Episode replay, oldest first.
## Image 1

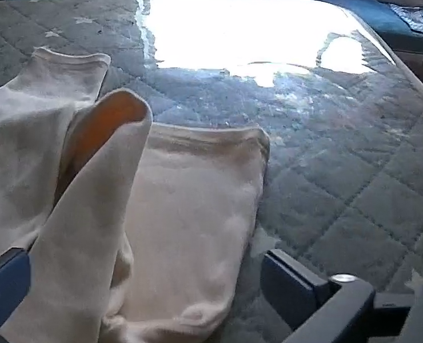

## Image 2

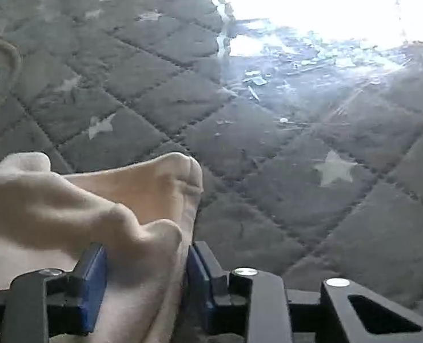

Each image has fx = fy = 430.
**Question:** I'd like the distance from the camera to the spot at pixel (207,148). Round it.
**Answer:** 0.23 metres

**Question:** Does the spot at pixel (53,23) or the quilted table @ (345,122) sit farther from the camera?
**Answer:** the spot at pixel (53,23)

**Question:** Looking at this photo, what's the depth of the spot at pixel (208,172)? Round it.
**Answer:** 0.21 metres

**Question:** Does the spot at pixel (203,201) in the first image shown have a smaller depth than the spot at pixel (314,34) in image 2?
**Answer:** yes

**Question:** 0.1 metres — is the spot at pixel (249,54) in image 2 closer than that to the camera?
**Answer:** no

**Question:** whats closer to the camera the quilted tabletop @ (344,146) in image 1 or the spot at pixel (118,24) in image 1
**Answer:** the quilted tabletop @ (344,146) in image 1

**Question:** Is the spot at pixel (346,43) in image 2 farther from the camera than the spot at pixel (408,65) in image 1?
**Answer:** no

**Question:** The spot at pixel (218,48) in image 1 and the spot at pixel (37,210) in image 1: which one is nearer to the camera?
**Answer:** the spot at pixel (37,210) in image 1

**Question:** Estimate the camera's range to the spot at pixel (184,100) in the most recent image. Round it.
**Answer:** 0.26 metres

